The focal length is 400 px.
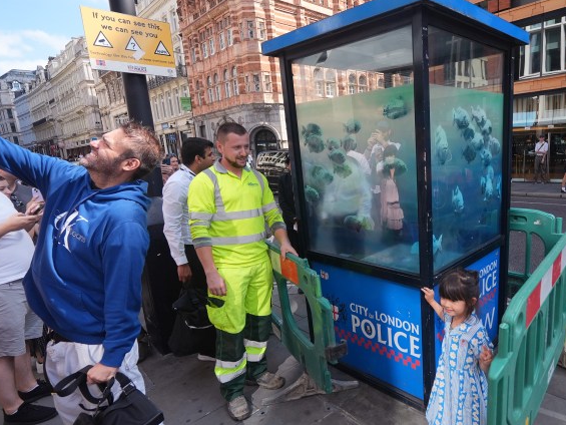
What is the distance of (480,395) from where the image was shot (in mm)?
1934

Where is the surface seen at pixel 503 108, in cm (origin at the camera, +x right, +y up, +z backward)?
(184, 86, -313)

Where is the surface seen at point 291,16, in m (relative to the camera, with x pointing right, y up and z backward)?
(0.99, 17.18, -36.46)

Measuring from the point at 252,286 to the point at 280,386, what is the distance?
2.93ft

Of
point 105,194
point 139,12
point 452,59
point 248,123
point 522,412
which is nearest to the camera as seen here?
point 522,412

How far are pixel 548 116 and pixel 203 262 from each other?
1736 cm

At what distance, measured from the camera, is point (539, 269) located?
1.92m

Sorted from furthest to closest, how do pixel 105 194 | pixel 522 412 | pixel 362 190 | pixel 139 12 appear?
pixel 139 12 > pixel 362 190 > pixel 105 194 > pixel 522 412

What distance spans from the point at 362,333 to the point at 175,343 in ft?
5.27

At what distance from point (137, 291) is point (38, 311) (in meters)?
0.72

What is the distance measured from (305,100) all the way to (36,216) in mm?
2095

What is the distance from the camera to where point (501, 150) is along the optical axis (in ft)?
10.5

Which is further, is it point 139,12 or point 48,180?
point 139,12

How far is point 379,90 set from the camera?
283cm

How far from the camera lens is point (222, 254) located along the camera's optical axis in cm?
302

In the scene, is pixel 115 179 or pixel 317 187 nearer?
pixel 115 179

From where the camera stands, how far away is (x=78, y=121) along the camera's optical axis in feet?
225

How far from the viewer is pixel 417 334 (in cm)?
262

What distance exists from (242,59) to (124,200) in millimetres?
34957

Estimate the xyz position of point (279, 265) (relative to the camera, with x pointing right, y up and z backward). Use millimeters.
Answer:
(-4, -410, -3074)

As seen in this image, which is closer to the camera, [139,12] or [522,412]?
[522,412]

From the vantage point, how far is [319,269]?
3.36m

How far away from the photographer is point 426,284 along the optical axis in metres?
2.46
